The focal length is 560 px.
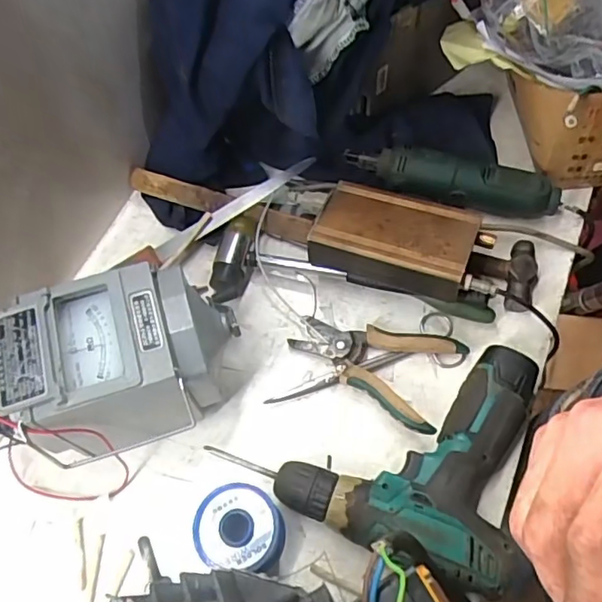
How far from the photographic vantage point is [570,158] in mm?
575

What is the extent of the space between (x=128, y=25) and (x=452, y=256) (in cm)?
38.4

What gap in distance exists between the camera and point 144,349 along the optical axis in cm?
41.3

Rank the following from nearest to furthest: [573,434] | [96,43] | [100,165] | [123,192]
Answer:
1. [573,434]
2. [96,43]
3. [100,165]
4. [123,192]

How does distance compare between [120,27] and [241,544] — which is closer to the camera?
[241,544]

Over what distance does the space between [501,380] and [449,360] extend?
67 millimetres

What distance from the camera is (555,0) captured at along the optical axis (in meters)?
0.499

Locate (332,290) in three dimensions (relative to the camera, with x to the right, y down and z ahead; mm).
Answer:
(33, -11, 574)

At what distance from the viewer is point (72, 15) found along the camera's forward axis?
47.3cm

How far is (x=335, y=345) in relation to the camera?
0.535 meters

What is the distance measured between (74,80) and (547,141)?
1.494ft

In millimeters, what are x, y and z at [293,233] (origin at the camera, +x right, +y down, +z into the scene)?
(-8, -71, 591)

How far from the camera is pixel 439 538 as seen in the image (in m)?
0.420

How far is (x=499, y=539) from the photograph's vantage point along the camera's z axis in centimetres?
42.2

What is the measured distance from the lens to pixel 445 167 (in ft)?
1.894

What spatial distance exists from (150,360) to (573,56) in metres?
0.447

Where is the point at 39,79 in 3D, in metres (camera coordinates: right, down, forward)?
(-0.214, -0.181, 0.460)

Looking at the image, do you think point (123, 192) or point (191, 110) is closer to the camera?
point (191, 110)

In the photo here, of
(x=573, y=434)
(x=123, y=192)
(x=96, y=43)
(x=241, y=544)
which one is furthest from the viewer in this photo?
(x=123, y=192)

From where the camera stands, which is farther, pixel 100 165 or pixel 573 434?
pixel 100 165

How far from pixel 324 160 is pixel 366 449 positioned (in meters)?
0.309

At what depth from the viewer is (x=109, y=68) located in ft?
1.768

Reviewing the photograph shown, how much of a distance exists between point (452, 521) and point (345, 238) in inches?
9.92
